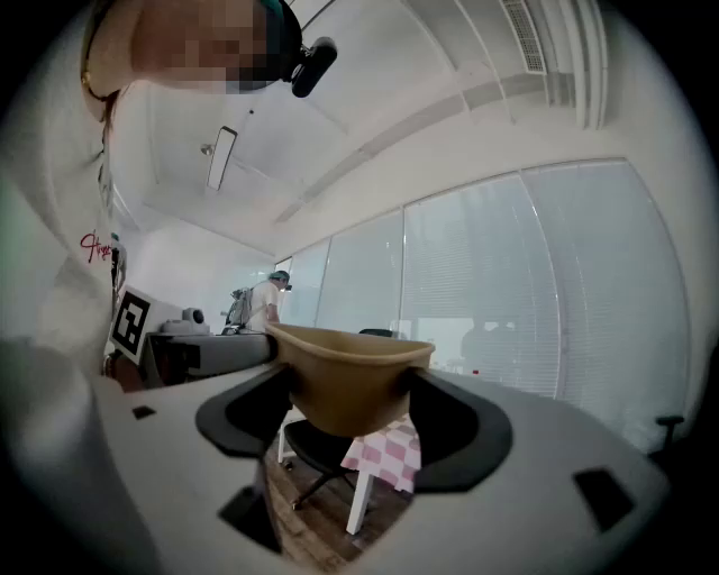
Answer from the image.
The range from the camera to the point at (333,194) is 2.51 m.
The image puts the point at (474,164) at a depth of 1.11 m.
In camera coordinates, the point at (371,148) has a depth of 1.95 m.
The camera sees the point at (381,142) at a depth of 1.84 m.
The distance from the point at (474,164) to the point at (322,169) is 2.05 m.
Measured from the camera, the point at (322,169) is 2.28 m away.
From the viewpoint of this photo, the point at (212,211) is 2.62 m away.
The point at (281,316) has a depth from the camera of 2.66 m.
